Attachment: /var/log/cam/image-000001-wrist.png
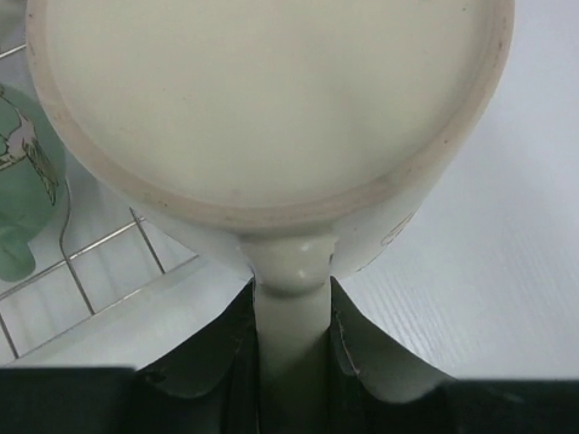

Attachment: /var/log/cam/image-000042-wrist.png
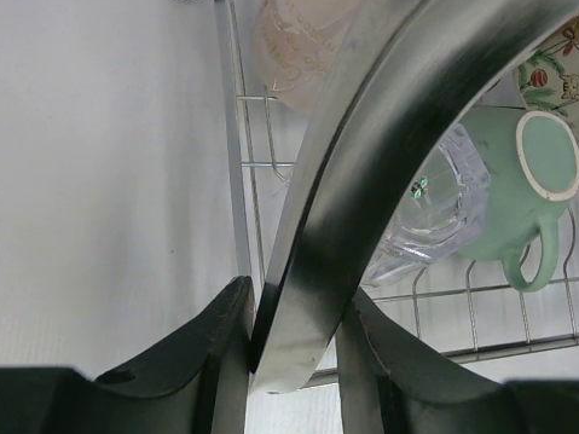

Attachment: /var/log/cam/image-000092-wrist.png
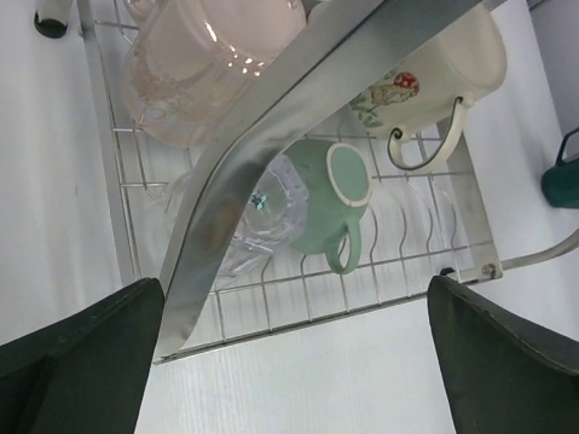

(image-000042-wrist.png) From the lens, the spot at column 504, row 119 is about 0.26 m away.
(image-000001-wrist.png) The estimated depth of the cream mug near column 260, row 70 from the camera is 0.09 m.
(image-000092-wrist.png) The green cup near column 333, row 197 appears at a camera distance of 0.34 m.
